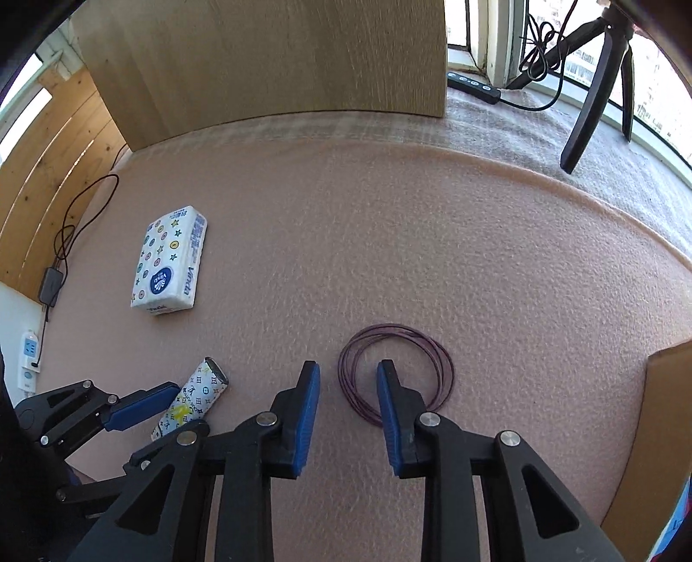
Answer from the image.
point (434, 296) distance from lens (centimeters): 13.4
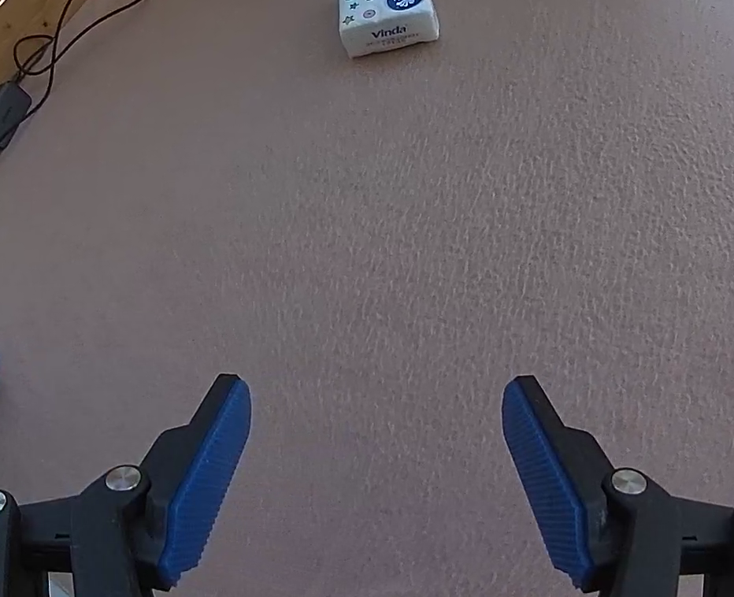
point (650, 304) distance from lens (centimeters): 17.0
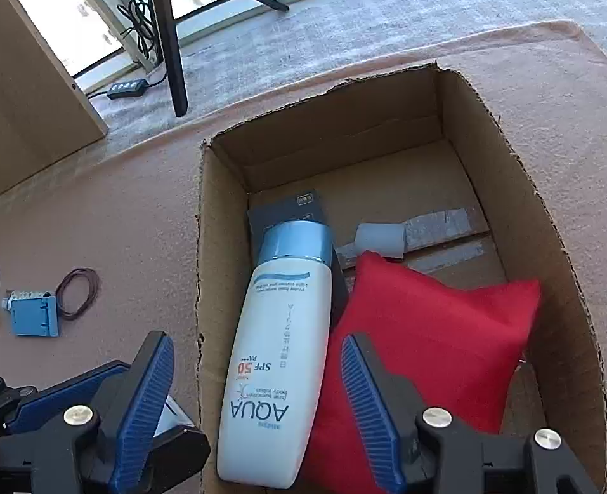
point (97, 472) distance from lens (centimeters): 6.0
